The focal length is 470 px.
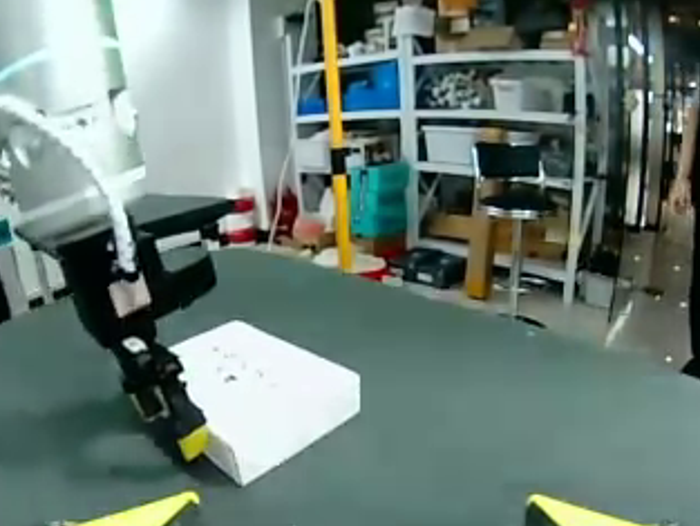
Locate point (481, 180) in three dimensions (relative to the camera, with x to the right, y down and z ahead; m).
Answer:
(0.637, -0.413, 2.204)

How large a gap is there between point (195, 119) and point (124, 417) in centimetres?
348.6

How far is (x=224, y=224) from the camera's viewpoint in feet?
12.86

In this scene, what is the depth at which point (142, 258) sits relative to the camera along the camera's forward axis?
1.011 feet

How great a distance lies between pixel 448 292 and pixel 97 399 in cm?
238.0

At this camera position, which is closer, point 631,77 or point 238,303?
point 238,303

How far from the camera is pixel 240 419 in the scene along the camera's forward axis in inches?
14.72

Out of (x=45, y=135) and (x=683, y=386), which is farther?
(x=683, y=386)

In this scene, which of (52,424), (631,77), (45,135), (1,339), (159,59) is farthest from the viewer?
(159,59)

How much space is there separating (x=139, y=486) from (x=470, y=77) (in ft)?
9.49

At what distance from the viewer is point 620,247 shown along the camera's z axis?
262.7 centimetres

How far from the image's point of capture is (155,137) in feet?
10.81

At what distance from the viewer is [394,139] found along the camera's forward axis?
127.84 inches

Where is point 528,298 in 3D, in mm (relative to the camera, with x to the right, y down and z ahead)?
(1029, 189, 2558)

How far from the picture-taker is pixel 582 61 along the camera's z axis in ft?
6.95

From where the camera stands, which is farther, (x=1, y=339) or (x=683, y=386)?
(x=1, y=339)

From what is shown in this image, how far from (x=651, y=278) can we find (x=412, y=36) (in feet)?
7.59

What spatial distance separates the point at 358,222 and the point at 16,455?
2.80 metres

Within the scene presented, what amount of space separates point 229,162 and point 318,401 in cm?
369.1

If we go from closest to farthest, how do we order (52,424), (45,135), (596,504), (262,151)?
(45,135) < (596,504) < (52,424) < (262,151)

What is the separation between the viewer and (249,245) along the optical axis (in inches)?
149.81

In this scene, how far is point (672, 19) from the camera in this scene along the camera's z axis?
2.46m

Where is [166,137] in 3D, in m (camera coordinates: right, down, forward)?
(-1.408, -1.000, 3.358)
